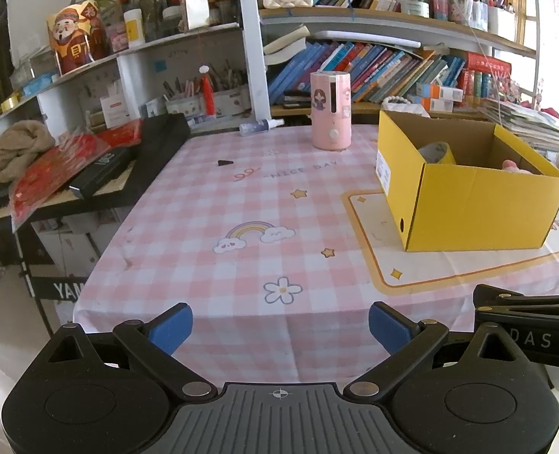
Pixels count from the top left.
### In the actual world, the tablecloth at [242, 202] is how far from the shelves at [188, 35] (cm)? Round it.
56 cm

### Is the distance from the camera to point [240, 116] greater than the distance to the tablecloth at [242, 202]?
yes

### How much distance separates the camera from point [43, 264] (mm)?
1440 mm

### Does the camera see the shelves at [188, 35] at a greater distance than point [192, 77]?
no

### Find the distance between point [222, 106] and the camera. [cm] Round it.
84 cm

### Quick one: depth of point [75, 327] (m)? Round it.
0.08 m

